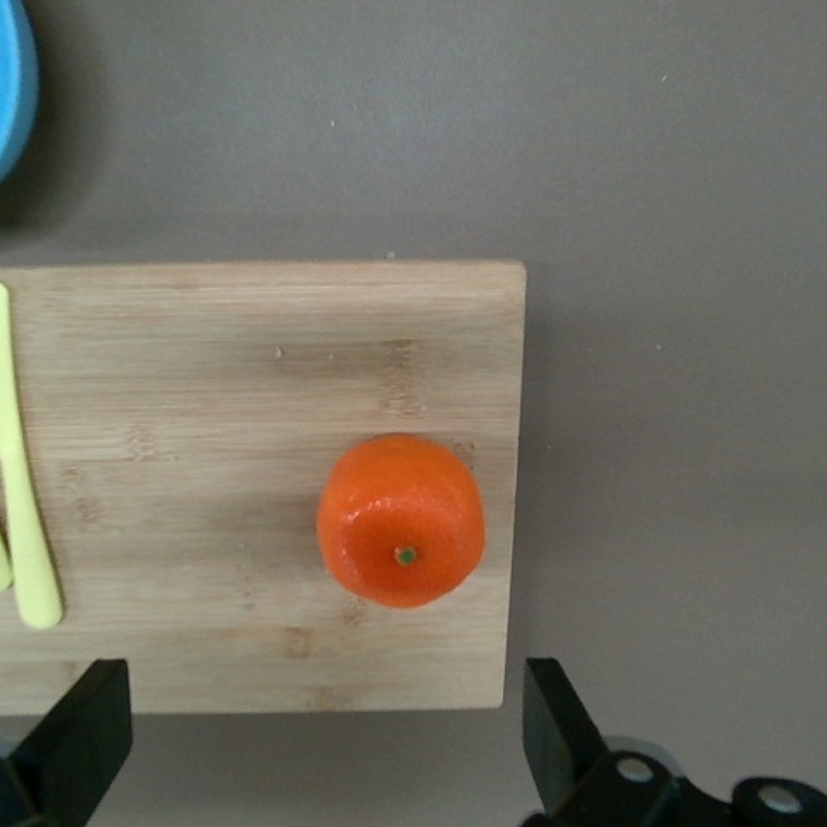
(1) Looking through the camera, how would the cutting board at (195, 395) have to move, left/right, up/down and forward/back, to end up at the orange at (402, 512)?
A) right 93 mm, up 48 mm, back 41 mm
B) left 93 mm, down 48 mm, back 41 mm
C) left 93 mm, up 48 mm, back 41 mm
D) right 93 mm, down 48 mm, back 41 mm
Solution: D
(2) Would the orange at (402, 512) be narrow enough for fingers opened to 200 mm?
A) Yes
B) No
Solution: A
